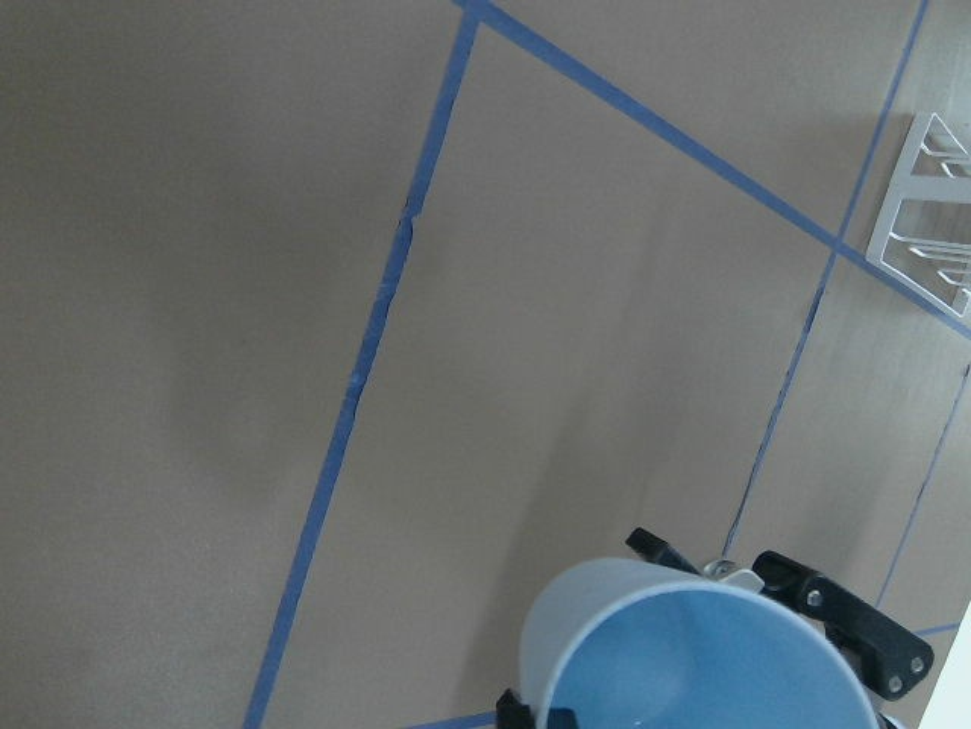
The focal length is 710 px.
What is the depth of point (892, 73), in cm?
55.9
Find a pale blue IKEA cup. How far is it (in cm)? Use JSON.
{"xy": [689, 629], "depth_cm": 23.7}
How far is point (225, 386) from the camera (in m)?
0.30
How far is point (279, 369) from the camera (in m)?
0.32
